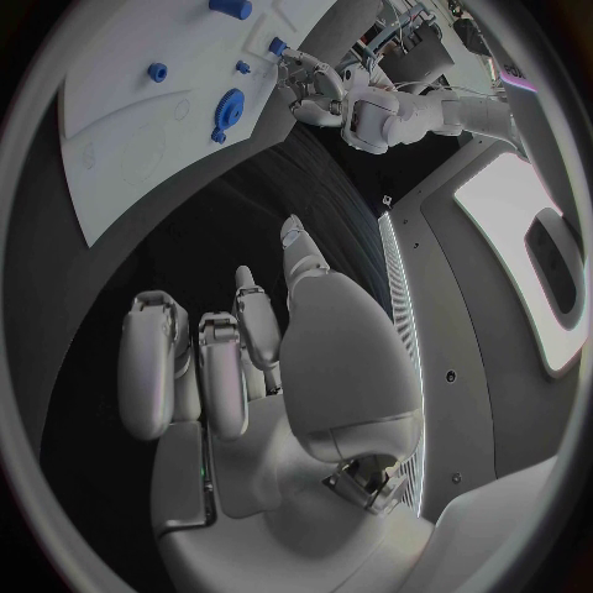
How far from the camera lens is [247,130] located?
30.9cm

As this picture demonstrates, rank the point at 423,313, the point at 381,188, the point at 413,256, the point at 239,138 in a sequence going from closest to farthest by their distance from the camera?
the point at 239,138, the point at 423,313, the point at 413,256, the point at 381,188

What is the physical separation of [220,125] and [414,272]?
2479 millimetres

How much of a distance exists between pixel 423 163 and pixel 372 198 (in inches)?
46.53

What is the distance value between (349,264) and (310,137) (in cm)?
166.7

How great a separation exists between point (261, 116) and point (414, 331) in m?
2.097

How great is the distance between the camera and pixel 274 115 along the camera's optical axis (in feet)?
1.287

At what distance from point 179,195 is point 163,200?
0.044 m

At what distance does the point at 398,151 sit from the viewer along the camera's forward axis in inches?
83.71

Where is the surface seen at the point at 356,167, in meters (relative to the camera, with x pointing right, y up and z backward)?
(1.135, 1.811, -2.468)

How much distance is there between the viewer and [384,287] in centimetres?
207.8

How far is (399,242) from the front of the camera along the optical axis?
2342 mm

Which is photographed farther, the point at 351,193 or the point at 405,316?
the point at 351,193

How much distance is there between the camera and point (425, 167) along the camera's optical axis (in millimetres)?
2164

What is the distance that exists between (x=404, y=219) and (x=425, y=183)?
0.775m

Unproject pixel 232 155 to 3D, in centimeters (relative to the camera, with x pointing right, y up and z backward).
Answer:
(-15.0, 28.7, -35.1)

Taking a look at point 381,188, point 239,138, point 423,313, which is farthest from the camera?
point 381,188

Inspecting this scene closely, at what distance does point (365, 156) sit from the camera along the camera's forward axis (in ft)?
7.566

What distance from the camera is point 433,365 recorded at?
1.276m

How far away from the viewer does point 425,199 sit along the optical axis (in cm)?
210.7

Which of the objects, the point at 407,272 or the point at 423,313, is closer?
the point at 423,313

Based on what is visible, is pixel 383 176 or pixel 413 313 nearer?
pixel 413 313

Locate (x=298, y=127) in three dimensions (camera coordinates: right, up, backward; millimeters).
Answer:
(86, 1780, -1773)
